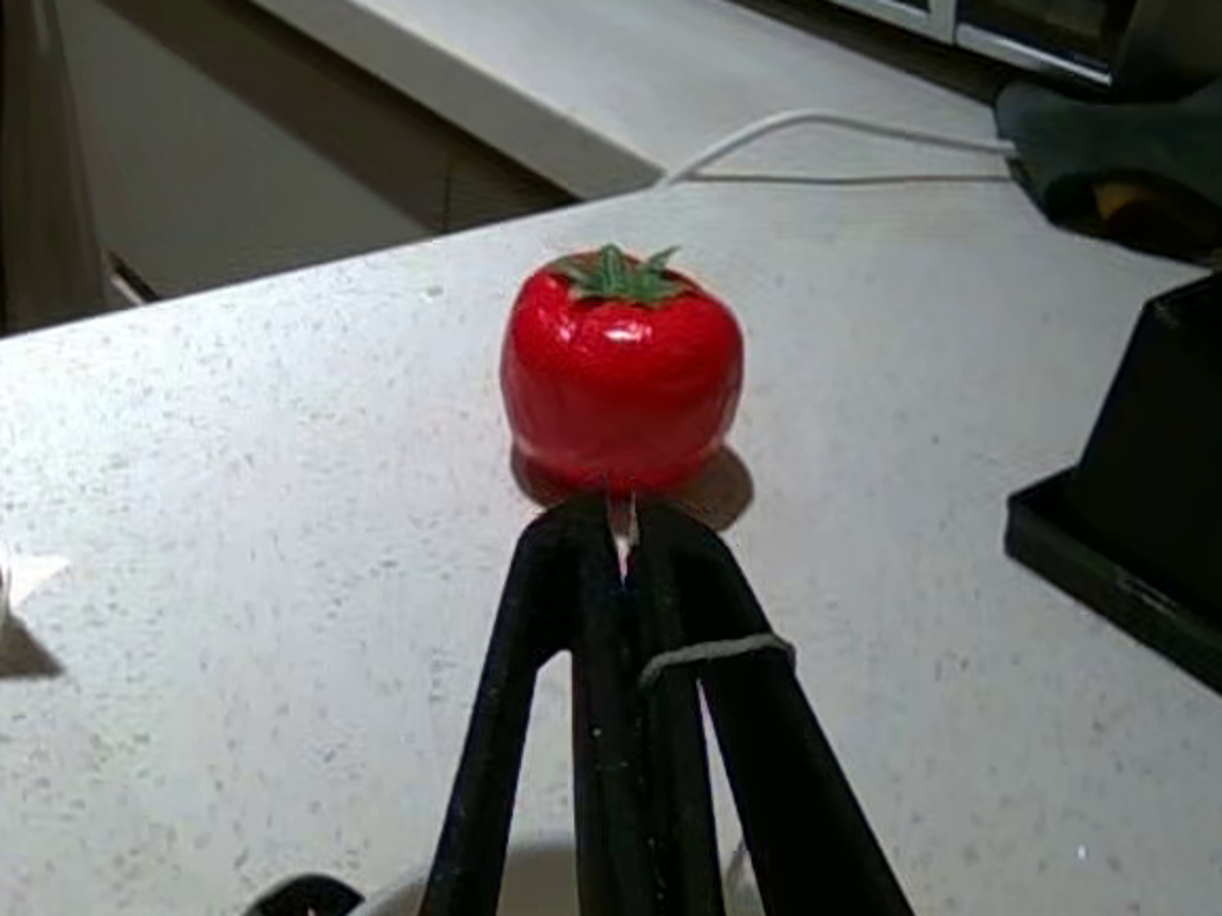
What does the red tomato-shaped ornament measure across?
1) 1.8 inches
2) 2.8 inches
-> 2)
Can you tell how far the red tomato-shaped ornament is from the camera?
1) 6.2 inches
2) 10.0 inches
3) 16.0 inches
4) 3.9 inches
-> 3)
